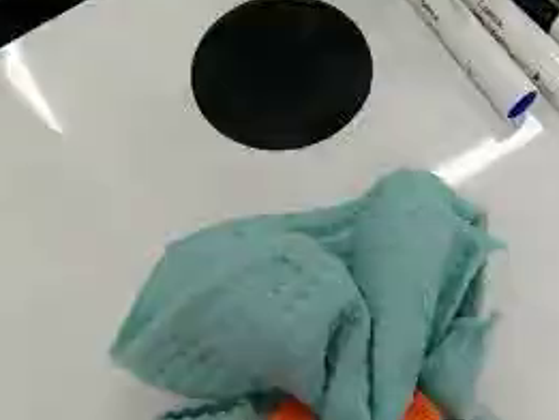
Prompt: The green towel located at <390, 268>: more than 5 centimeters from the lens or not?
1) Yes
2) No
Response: 1

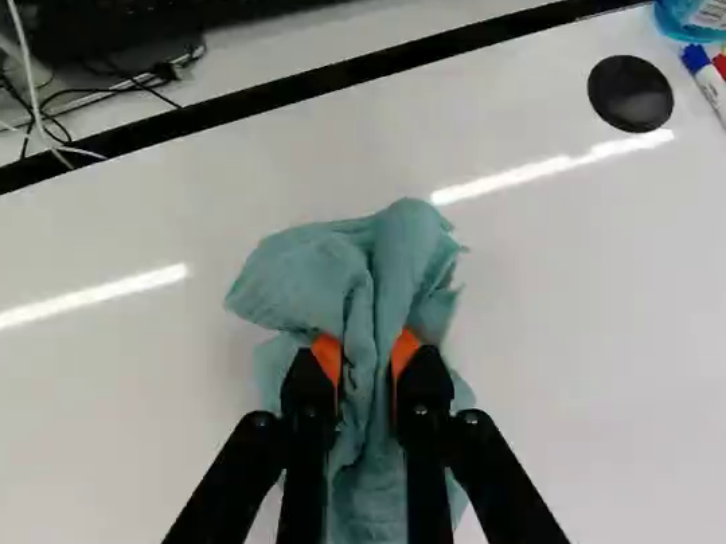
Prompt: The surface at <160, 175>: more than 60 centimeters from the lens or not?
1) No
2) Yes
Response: 1

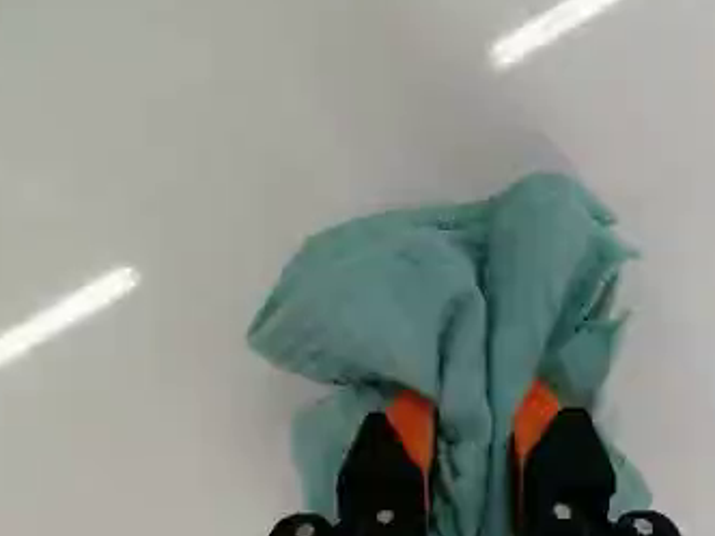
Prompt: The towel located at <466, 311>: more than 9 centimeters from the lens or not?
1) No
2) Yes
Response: 2

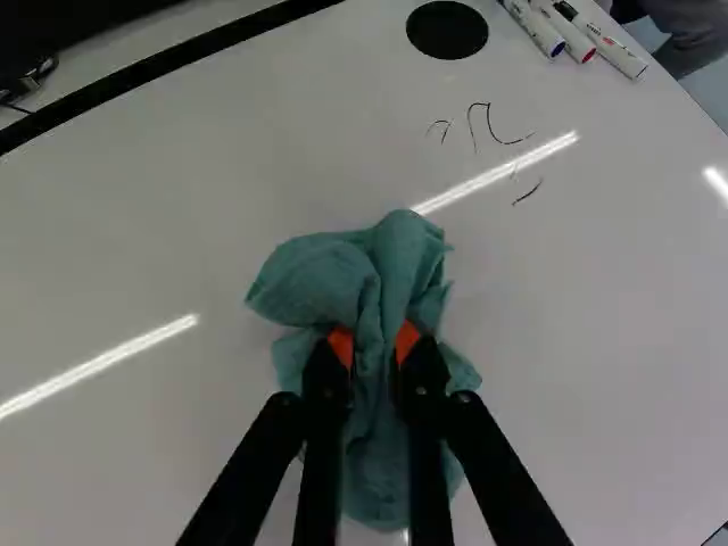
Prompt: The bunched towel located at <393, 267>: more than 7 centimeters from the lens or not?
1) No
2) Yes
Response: 2

